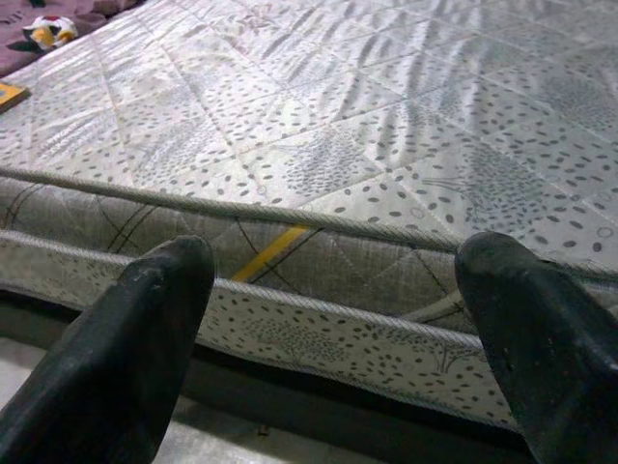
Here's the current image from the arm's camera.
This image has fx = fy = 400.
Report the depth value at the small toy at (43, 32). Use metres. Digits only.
0.713

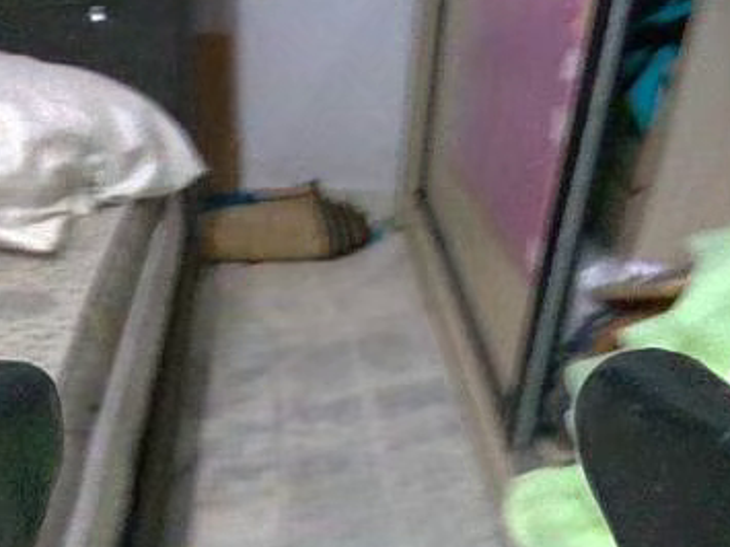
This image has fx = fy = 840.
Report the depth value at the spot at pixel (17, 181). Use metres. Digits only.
0.887

